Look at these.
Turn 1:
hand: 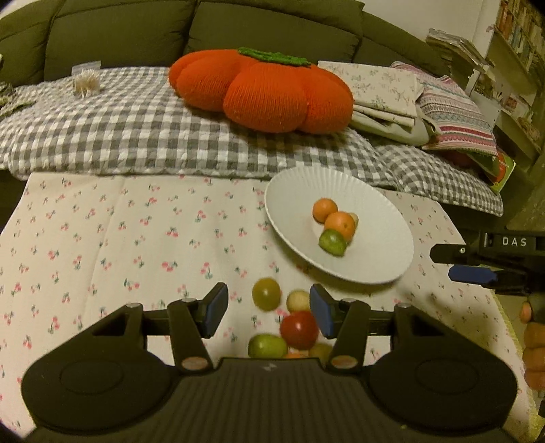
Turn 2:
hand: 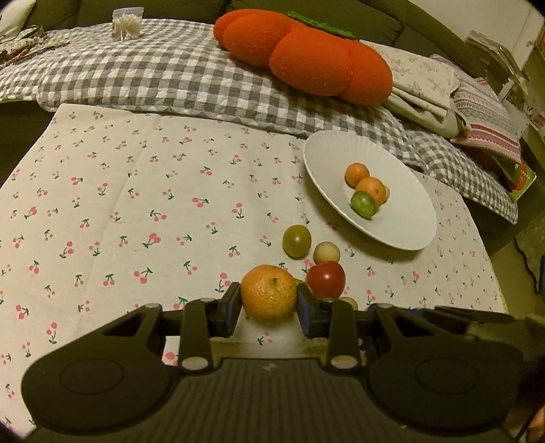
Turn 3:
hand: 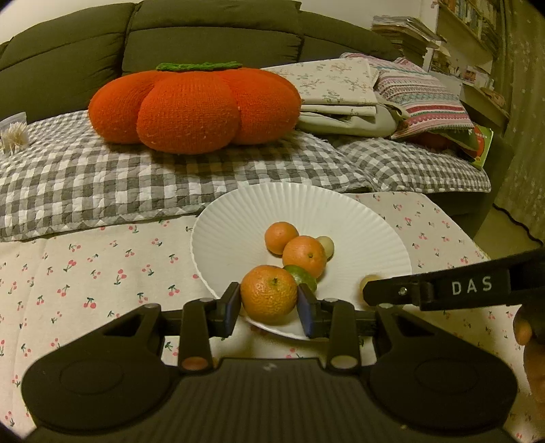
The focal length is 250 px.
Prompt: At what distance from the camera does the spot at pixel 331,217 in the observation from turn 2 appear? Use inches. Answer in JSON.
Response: {"answer_in": 11.6}

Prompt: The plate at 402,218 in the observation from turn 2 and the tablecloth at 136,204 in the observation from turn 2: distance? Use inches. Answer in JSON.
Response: {"answer_in": 13.0}

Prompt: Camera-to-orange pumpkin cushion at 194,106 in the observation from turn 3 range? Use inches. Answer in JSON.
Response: {"answer_in": 10.2}

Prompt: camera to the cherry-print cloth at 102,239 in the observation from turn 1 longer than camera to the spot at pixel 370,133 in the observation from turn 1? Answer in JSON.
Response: {"answer": false}

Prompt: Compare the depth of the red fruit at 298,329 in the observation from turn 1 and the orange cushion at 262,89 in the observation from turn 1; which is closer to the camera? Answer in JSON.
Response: {"answer": "red fruit"}

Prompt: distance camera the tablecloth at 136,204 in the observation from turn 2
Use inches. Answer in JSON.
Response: {"answer_in": 9.1}

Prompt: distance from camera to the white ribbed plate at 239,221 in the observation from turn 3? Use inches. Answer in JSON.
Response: {"answer_in": 10.5}

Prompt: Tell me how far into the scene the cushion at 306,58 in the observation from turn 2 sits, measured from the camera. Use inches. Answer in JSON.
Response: {"answer_in": 11.9}

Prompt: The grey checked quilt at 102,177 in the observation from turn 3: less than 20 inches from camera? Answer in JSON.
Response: {"answer": true}

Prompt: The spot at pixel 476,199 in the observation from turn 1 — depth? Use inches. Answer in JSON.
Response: {"answer_in": 21.7}

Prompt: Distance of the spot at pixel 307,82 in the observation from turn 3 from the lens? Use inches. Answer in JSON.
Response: {"answer_in": 21.1}

